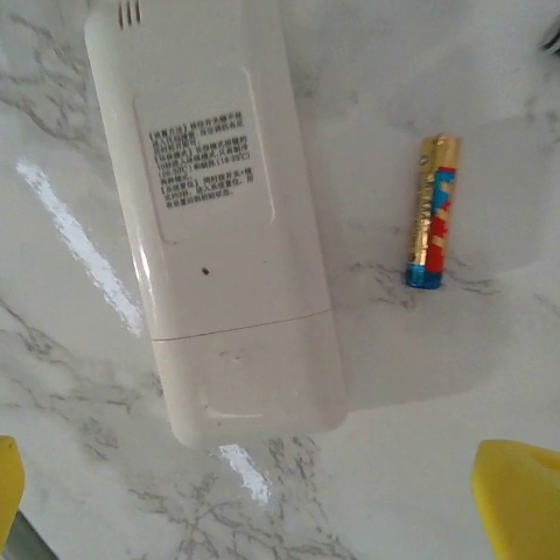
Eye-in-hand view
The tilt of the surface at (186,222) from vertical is 89°.
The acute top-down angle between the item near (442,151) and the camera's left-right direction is 79°.
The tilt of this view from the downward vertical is 7°.
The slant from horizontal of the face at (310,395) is 19°.
